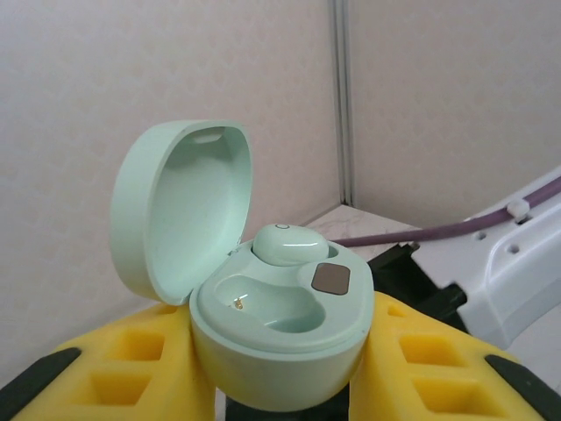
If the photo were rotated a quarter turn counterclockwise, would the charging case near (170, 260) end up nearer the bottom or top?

bottom

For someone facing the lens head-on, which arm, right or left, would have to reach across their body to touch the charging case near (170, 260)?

left

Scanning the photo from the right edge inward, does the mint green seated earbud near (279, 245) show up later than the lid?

no

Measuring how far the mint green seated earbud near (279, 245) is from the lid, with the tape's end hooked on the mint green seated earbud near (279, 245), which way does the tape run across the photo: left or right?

left

